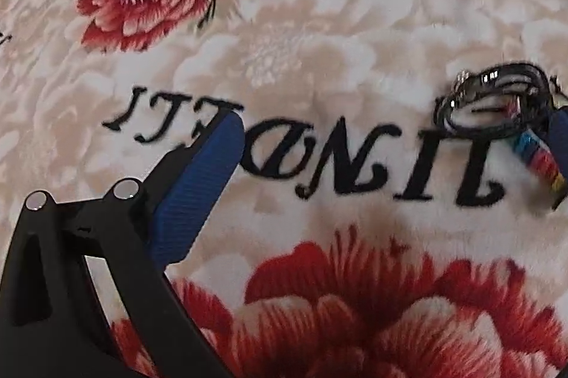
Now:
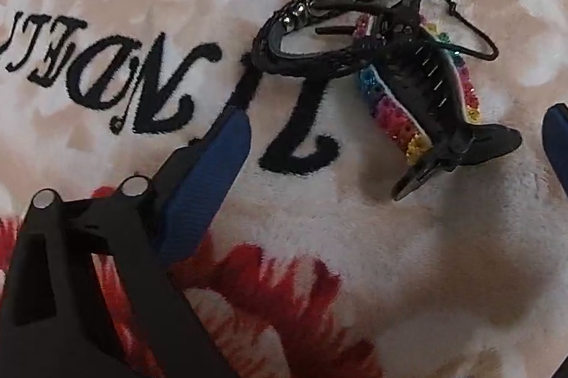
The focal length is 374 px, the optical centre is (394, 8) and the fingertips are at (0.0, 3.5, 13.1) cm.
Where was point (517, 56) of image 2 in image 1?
out of view
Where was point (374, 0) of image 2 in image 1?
[508, 86]
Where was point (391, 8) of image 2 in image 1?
[527, 92]
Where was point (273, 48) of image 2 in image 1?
[457, 125]
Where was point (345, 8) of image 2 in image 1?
[489, 94]
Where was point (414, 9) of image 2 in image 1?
[549, 93]
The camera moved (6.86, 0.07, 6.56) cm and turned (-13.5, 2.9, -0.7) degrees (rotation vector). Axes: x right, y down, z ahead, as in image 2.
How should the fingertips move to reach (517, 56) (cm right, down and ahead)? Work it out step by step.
Match in image 1: out of view, so can't triangulate
Depth ≈ 15.2 cm
Right of the camera ≈ 5.2 cm
Down from the camera ≈ 2.1 cm
From the fingertips = (right, down, depth) - fingertips = (5.2, 2.1, 15.2) - (0.0, 3.5, 13.1) = (5.2, -1.4, 2.1) cm
Would the fingertips close on that exact spot? no
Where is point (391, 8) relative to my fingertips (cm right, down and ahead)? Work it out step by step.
Match in image 1: (527, 92)
Lens distortion: too large to triangulate
Depth ≈ 14.0 cm
Right of the camera = (x - centre x) * depth / focal length = (391 - 394) * 14.0 / 374 = -0.1 cm
Down from the camera = (y - centre y) * depth / focal length = (8 - 8) * 14.0 / 374 = 0.0 cm
From the fingertips = (right, down, depth) - fingertips = (-0.1, 0.0, 14.0) - (0.0, 3.5, 13.1) = (-0.1, -3.5, 0.9) cm
Would the fingertips close on that exact spot? no
